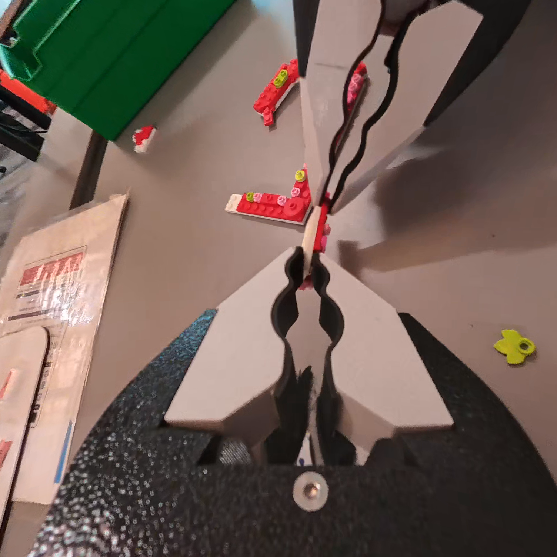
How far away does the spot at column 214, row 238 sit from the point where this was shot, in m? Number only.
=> 0.259
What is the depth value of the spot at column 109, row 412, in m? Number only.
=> 0.069
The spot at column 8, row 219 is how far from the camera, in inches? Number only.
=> 112.4
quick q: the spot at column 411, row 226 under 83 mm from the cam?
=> No.
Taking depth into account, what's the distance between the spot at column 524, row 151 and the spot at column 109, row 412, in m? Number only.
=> 0.222
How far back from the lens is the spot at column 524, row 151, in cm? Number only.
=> 15.7
